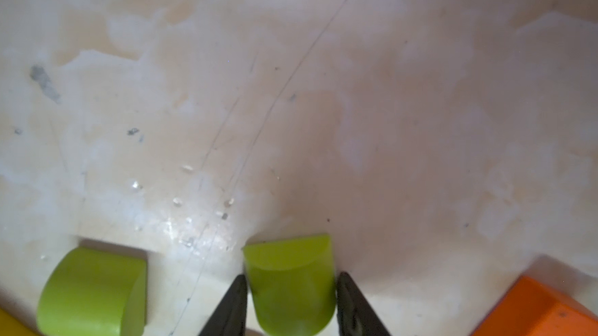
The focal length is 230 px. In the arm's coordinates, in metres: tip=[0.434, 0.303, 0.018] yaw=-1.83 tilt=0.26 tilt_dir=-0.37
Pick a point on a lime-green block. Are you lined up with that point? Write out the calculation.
Lime-green block: at (92, 302)
Where the gripper would land: (287, 293)
Error right in the picture ≈ -0.071 m
Error up in the picture ≈ 0.005 m, ignoring height (the point only appears below the landing spot because of the viewpoint)
Picture right, in the arm's axes = (cos(yaw), sin(yaw)) = (cos(-1.83), sin(-1.83)) = (-0.256, -0.967)
Picture up, in the arm's axes = (-sin(yaw), cos(yaw)) = (0.967, -0.256)
Move = error right × picture right + error up × picture up = -0.071 × (-0.256, -0.967) + 0.005 × (0.967, -0.256) = (0.023, 0.067) m
Goal = tip + move = (0.434, 0.303) + (0.023, 0.067) = (0.457, 0.370) m
Distance to move = √(0.023² + 0.067²) = 0.071 m
Lined up (within 0.02 m)? 0.071 ≥ 0.02, so no
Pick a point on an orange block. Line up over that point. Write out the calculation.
Orange block: at (538, 331)
Where the gripper would land: (287, 293)
Error right in the picture ≈ 0.101 m
Error up in the picture ≈ -0.011 m
Picture right, in the arm's axes = (cos(yaw), sin(yaw)) = (cos(-1.83), sin(-1.83)) = (-0.256, -0.967)
Picture up, in the arm's axes = (-sin(yaw), cos(yaw)) = (0.967, -0.256)
Move = error right × picture right + error up × picture up = 0.101 × (-0.256, -0.967) + (-0.011) × (0.967, -0.256) = (-0.036, -0.095) m
Goal = tip + move = (0.434, 0.303) + (-0.036, -0.095) = (0.398, 0.208) m
Distance to move = √((-0.036)² + (-0.095)²) = 0.102 m
Lined up to begin with (within 0.02 m)? 0.102 ≥ 0.02, so no
